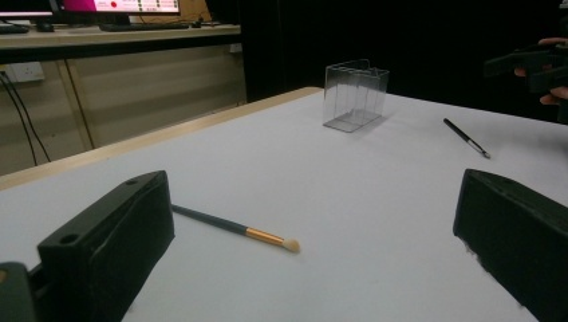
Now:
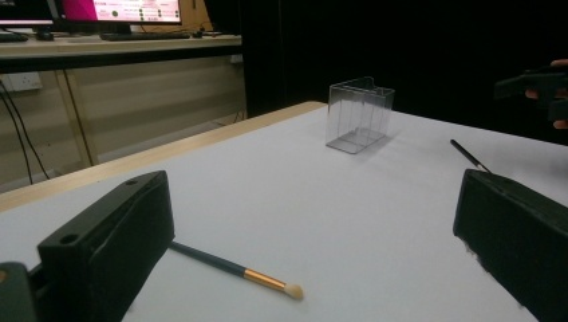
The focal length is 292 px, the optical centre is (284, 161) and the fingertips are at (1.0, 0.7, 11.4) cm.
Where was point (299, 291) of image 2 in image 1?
[296, 245]
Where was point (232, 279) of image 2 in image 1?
[234, 237]
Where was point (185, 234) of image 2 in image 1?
[188, 201]
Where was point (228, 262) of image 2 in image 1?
[230, 222]
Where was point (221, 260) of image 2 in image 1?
[224, 221]
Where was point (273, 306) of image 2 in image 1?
[272, 258]
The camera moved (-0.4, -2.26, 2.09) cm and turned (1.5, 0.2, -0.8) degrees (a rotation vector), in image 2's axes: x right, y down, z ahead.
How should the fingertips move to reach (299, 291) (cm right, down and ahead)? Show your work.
Match in image 1: (296, 245)
Lens distortion: small
Without the rotation = (296, 245) rotated by (-1.5, -0.2, 0.8) degrees = (294, 253)
Shift in y = 253 − 291 = -38 px
Pixels from centre = 253 − 161 = 92 px
Depth = (focal length × move down − pixels from centre × move ahead) / shift = (292 × (-2.26) − 92 × 2.09) / (-38) = (-659.92 − 192.28) / (-38) = -852.2 / (-38) = 22.4 cm
Right of the camera = (x − centre x) × depth / focal length = (299 − 284) × 22.4 / 292 = 1.2 cm
Down from the camera = (y − centre y) × depth / focal length = (291 − 161) × 22.4 / 292 = 10.0 cm
Offset = (right, down, depth) − fingertips = (1.2, 10.0, 22.4) − (1.0, 0.7, 11.4) = (0.2, 9.3, 11.0) cm
Between the fingers? no
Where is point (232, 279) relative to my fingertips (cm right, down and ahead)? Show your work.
Match in image 1: (234, 237)
Lens distortion: small
Without the rotation = (234, 237) rotated by (-1.5, -0.2, 0.8) degrees = (231, 245)
Shift in y = 245 − 279 = -34 px
Pixels from centre = 245 − 161 = 84 px
Depth = (focal length × move down − pixels from centre × move ahead) / shift = (292 × (-2.26) − 84 × 2.09) / (-34) = (-659.92 − 175.56) / (-34) = -835.48 / (-34) = 24.6 cm
Right of the camera = (x − centre x) × depth / focal length = (232 − 284) × 24.6 / 292 = -4.4 cm
Down from the camera = (y − centre y) × depth / focal length = (279 − 161) × 24.6 / 292 = 9.9 cm
Offset = (right, down, depth) − fingertips = (-4.4, 9.9, 24.6) − (1.0, 0.7, 11.4) = (-5.4, 9.2, 13.2) cm
Between the fingers? no
